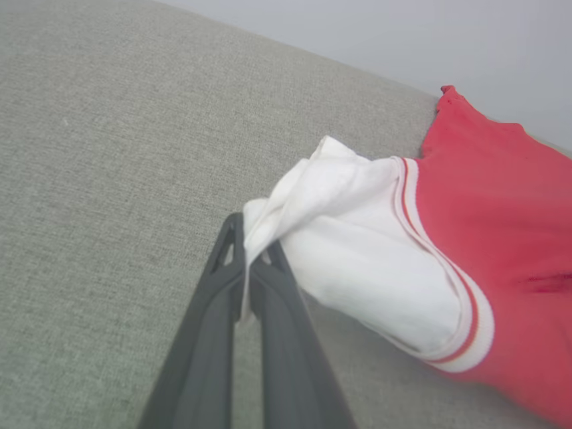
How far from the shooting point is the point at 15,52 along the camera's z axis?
213 millimetres

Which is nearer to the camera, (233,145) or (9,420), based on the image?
(9,420)

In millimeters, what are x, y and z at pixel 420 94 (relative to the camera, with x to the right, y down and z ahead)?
(153, -138, 374)

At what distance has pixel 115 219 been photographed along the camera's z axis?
158 mm

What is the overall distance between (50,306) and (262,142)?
0.16 meters

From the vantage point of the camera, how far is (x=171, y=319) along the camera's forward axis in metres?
0.14

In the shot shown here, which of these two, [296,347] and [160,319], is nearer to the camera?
[296,347]

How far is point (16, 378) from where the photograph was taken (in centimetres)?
11.3

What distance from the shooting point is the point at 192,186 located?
184 millimetres

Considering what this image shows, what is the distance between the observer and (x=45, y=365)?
4.65 inches

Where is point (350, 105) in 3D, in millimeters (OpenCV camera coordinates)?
(59, -101, 299)

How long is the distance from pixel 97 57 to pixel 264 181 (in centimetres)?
17.1

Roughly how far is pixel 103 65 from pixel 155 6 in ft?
0.53

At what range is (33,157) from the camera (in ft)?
0.54

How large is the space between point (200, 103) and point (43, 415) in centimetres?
20.0

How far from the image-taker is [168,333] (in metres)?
0.14

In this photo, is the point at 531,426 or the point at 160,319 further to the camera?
the point at 531,426

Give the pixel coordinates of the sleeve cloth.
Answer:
(361, 236)

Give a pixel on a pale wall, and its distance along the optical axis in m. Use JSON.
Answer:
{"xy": [434, 22], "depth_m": 0.510}
